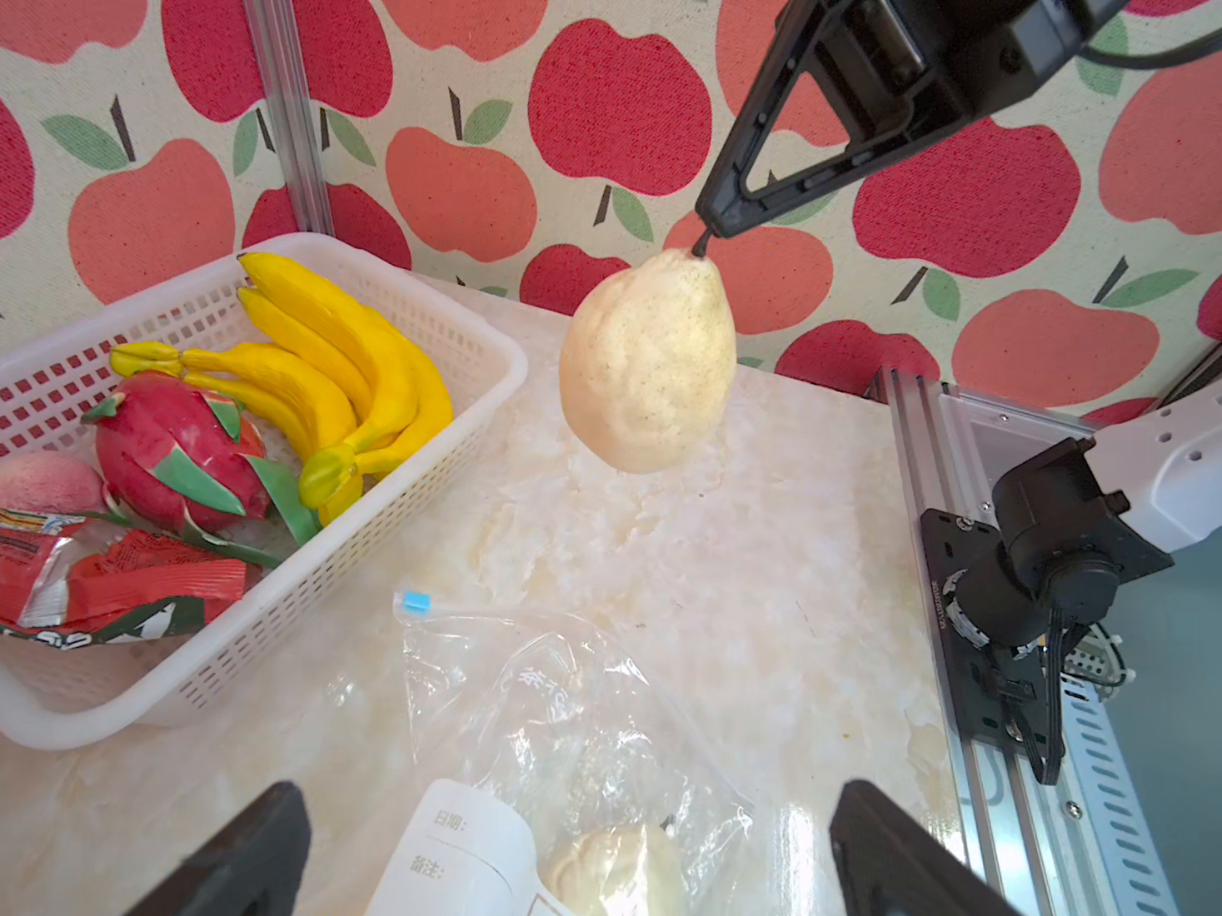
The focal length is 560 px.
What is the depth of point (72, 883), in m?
0.29
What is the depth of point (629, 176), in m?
0.60
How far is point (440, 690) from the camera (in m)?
0.37
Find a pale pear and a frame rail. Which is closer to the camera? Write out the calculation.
Pale pear: pixel (646, 363), depth ≈ 19.1 cm
Frame rail: pixel (915, 450), depth ≈ 58.2 cm
Comparison: 19.1 < 58.2
Closer: pale pear
